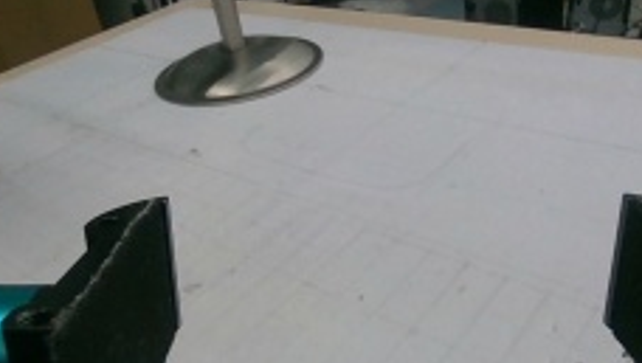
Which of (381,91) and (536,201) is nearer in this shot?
(536,201)

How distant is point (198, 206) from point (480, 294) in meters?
0.174

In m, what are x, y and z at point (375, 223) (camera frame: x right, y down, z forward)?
(0.029, 0.022, 0.320)

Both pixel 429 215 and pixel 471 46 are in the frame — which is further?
pixel 471 46

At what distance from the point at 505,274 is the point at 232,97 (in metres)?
0.283

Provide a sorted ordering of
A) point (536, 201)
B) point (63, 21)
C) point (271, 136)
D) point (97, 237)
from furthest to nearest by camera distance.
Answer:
point (63, 21), point (271, 136), point (536, 201), point (97, 237)

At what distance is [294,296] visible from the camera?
0.281m

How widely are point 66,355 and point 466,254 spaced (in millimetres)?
243

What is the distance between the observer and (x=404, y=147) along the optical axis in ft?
1.264

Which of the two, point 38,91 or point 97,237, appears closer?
point 97,237

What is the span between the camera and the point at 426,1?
290.4cm

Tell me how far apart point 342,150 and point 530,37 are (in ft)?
0.728

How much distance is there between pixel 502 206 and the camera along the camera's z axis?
317 mm

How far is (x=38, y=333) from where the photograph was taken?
0.064m

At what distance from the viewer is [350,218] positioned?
328 millimetres

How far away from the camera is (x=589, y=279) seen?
26.2 cm

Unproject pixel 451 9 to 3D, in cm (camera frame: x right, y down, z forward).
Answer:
(58.4, -76.1, 274.8)

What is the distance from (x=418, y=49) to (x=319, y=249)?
0.903ft

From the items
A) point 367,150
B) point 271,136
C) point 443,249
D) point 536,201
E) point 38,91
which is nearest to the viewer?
point 443,249

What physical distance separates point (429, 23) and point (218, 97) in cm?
21.6

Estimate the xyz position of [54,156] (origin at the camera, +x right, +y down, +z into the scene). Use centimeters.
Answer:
(-19.4, -1.8, 45.0)

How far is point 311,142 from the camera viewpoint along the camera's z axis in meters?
0.408

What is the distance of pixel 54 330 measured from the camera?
0.065 metres
